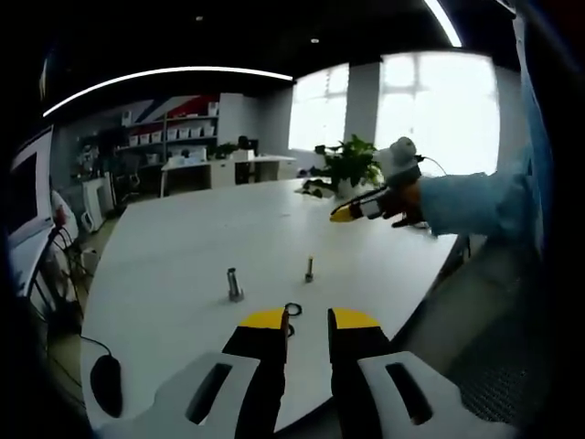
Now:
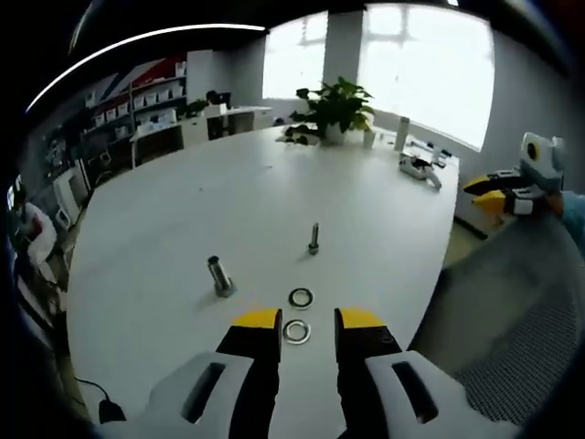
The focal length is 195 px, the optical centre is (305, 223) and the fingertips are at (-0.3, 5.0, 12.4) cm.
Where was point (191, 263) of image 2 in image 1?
[211, 276]
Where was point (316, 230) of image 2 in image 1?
[311, 261]
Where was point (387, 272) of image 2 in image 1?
[371, 298]
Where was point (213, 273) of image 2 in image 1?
[230, 280]
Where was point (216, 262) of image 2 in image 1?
[233, 272]
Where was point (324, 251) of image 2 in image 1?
[320, 280]
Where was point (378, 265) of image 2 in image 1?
[364, 293]
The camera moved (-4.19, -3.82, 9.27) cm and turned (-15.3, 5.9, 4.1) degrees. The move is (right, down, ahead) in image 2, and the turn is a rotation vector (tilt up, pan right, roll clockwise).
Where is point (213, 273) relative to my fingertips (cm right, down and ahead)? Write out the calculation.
In image 1: (230, 280)
Lens distortion: small
Without the rotation = (230, 280) rotated by (15.3, -5.9, -4.1) degrees = (212, 234)
Shift in y = 234 - 273 = -39 px
Pixels from centre = 234 - 223 = 11 px
Depth = (focal length · move down - pixels from centre · move ahead) / shift = (195 · (-3.82) - 11 · 9.27) / (-39) = (-744.9 - 101.97) / (-39) = -846.87 / (-39) = 21.7 cm
Right of the camera ≈ -11.4 cm
Down from the camera ≈ 6.1 cm
From the fingertips = (right, down, depth) - fingertips = (-11.4, 6.1, 21.7) - (-0.3, 5.0, 12.4) = (-11.1, 1.1, 9.3) cm
Between the fingers? no
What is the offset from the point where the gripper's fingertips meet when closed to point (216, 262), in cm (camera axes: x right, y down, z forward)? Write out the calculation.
In image 1: (233, 272)
Lens distortion: small
Without the rotation = (233, 272) rotated by (15.3, -5.9, -4.1) degrees = (214, 226)
Shift in y = 226 - 262 = -36 px
Pixels from centre = 226 - 223 = 3 px
Depth = (focal length · move down - pixels from centre · move ahead) / shift = (195 · (-3.82) - 3 · 9.27) / (-36) = (-744.9 - 27.81) / (-36) = -772.71 / (-36) = 21.5 cm
Right of the camera ≈ -10.8 cm
Down from the camera ≈ 4.7 cm
From the fingertips = (right, down, depth) - fingertips = (-10.8, 4.7, 21.5) - (-0.3, 5.0, 12.4) = (-10.5, -0.3, 9.1) cm
Between the fingers? no
